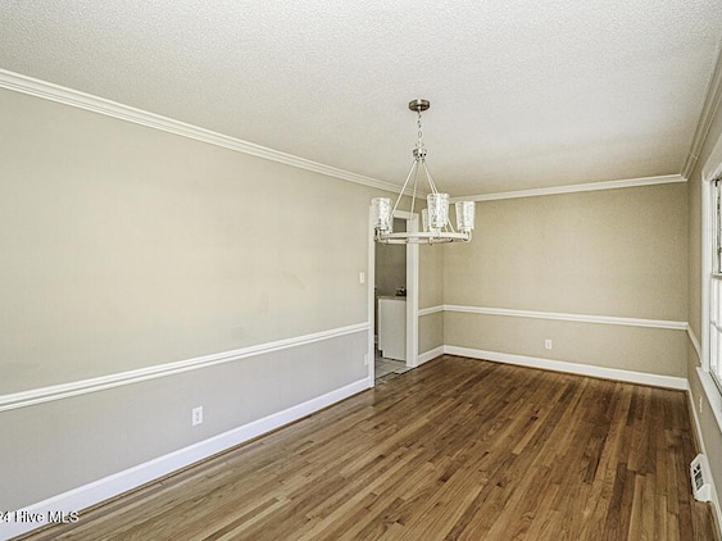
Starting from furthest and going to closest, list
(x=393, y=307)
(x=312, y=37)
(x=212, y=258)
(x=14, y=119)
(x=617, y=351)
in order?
(x=393, y=307) > (x=617, y=351) > (x=212, y=258) > (x=14, y=119) > (x=312, y=37)

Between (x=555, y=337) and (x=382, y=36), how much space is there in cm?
469

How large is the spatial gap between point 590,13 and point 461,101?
89 cm

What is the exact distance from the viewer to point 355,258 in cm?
444

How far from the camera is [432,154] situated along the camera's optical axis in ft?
11.6

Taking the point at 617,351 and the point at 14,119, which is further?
the point at 617,351

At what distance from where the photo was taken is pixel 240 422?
3.28m

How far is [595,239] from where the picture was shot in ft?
15.8

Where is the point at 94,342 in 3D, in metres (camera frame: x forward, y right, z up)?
(2.46, -1.62, -0.44)

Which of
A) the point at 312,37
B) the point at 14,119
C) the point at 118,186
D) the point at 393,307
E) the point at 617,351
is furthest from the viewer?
the point at 393,307

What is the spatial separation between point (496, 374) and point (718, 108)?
12.0 ft

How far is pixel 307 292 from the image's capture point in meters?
3.85

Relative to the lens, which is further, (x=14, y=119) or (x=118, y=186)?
(x=118, y=186)

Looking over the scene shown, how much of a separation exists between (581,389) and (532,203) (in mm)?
2429

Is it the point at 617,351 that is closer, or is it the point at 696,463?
the point at 696,463

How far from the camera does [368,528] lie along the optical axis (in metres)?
2.19

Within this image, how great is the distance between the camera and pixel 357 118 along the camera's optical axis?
2.67 m

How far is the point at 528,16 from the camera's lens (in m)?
1.52

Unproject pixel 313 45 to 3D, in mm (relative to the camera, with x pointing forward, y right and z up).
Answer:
(1766, -208, 1002)

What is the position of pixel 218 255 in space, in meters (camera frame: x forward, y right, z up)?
(3.11, -1.10, 0.11)

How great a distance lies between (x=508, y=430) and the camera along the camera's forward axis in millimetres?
3421

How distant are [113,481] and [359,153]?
298 centimetres

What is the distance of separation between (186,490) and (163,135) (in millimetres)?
2379
